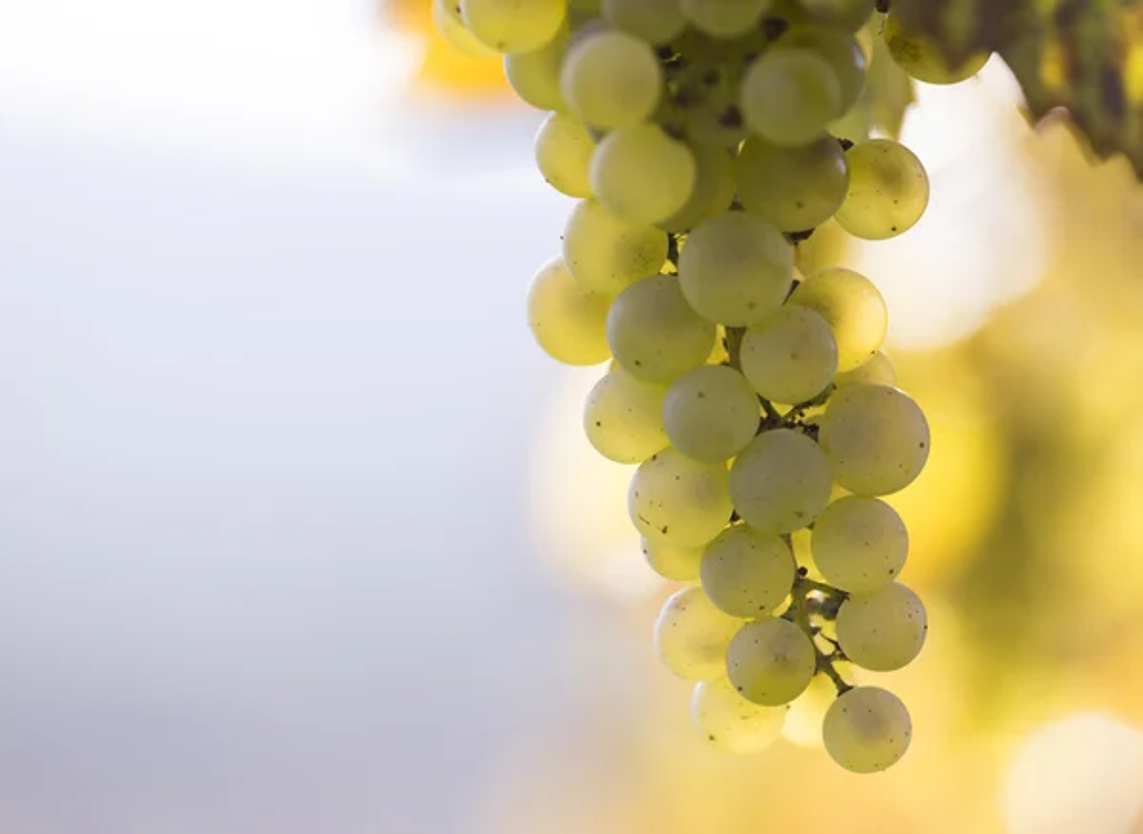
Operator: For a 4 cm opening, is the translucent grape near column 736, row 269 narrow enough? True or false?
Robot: true
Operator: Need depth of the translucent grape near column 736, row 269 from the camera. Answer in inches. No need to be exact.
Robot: 8 in, roughly.
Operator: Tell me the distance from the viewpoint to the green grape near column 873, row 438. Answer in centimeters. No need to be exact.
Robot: The depth is 23 cm.
